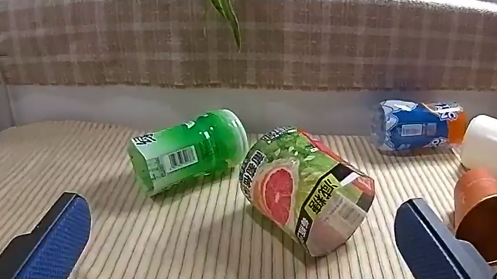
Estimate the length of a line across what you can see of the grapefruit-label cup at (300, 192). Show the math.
Physical span ≈ 7.7 cm
Edge pixels: (276, 226), (331, 152)
Apparent span = √((331 - 276)² + (226 - 152)²) = 92 px
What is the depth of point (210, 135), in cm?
38.2
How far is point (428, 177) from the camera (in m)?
0.402
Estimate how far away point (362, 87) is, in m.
0.496
